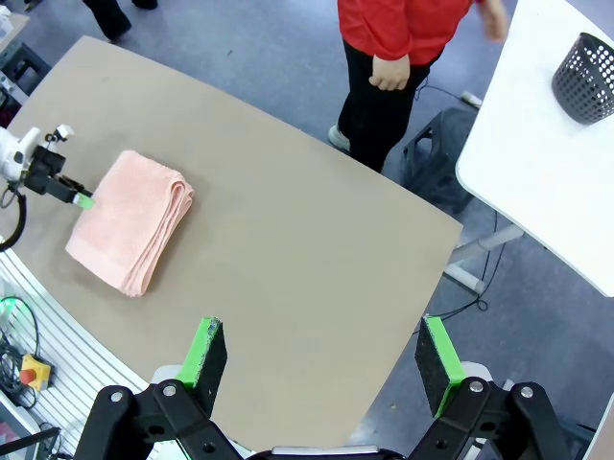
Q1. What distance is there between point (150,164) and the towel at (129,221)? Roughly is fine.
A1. About 12 cm.

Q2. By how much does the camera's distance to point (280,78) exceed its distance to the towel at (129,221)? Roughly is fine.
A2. Roughly 116 cm farther from the camera.

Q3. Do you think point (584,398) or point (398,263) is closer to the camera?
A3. Point (398,263) is closest.

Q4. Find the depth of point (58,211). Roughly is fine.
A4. Its depth is about 66 cm.

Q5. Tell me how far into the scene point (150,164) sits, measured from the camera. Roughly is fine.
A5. Maybe 62 cm.

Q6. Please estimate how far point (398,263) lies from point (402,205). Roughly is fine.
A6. That's roughly 12 cm.

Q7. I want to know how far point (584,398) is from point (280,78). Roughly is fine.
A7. They're about 262 cm apart.

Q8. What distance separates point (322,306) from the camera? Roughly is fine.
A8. Around 64 cm.

